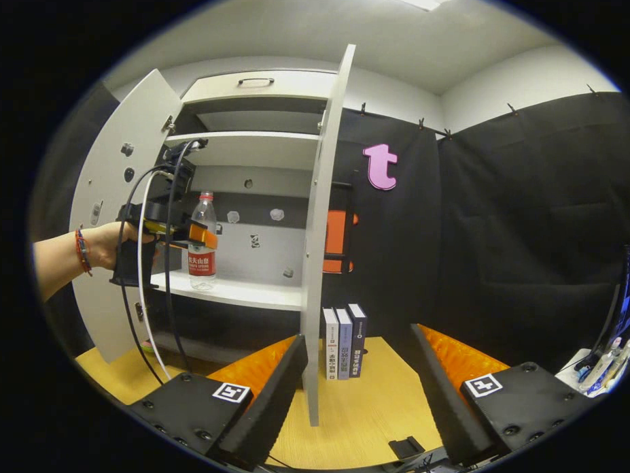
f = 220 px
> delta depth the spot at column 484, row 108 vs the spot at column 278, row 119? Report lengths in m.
0.565 metres
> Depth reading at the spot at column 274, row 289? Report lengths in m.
0.631 metres
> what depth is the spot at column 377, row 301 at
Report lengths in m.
0.975 metres
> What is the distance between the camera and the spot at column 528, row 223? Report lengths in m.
0.594 metres
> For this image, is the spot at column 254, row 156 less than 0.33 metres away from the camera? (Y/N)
N
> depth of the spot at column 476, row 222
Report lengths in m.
0.858 metres
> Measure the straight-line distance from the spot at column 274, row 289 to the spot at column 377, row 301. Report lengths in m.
0.572 metres
